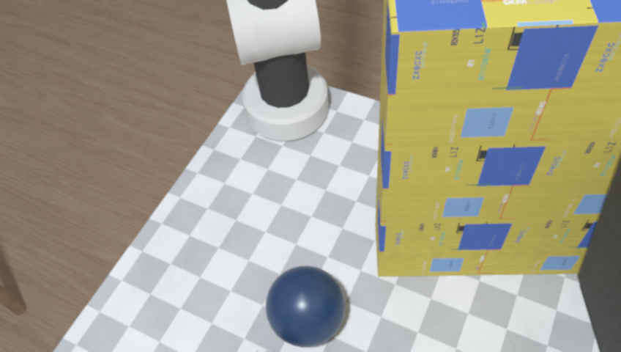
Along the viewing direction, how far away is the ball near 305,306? Close to 44.0 cm.
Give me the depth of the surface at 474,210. About 41.9 cm from the camera.
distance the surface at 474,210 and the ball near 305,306 Straight line: 14.8 cm.
